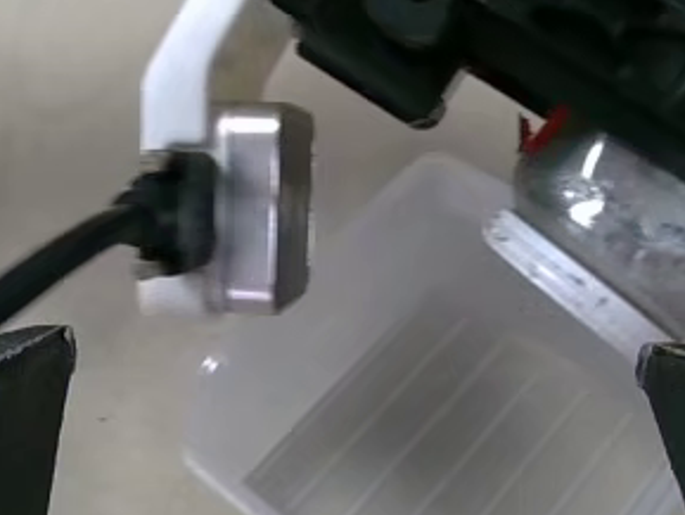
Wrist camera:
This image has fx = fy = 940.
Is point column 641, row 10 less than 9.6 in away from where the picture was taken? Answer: yes
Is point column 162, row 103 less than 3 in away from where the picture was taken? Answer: no
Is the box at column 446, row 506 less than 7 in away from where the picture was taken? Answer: no
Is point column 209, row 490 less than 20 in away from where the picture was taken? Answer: yes
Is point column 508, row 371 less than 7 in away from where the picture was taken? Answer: no
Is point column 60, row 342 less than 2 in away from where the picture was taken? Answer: no
